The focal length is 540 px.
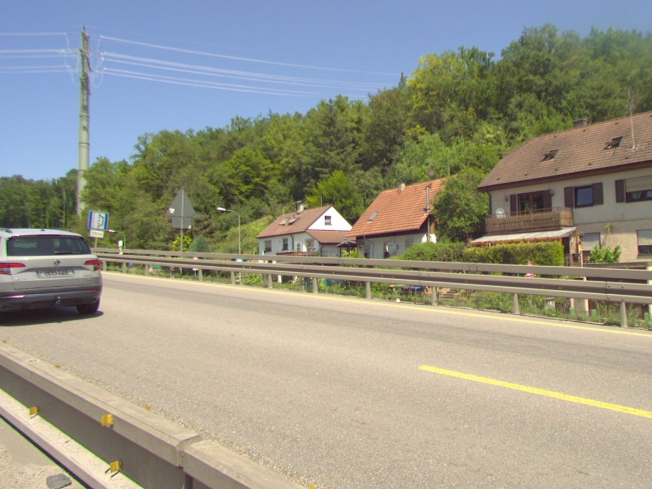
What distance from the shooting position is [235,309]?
36.8ft

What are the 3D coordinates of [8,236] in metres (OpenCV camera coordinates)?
(-5.04, -0.14, 9.30)

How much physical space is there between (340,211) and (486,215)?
3342 centimetres

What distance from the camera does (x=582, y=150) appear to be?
31.0 metres

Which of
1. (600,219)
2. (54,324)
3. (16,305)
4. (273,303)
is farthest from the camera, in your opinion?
(600,219)

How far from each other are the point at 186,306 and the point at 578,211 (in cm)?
2480

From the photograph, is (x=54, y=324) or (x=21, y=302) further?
(x=54, y=324)

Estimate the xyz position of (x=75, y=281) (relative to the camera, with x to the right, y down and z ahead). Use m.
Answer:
(-3.69, 0.52, 8.52)

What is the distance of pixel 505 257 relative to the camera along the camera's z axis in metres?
28.9

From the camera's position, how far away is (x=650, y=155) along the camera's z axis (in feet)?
85.9

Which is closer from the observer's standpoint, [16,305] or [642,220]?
[16,305]

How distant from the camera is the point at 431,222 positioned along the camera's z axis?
41.8 metres

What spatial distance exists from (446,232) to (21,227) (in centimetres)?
3203

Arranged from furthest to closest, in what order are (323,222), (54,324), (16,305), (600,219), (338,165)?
(338,165) → (323,222) → (600,219) → (54,324) → (16,305)

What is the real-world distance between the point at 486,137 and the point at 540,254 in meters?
43.2

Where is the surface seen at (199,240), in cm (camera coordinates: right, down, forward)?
(-1353, -49, 6032)

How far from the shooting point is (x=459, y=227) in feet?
121

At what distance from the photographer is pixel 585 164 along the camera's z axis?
29.3 metres

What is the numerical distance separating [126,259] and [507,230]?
26385 mm

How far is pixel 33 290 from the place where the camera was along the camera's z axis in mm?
8203

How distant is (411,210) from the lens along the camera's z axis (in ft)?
144

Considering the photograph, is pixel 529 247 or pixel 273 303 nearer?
pixel 273 303

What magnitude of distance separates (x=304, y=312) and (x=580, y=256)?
2219 centimetres
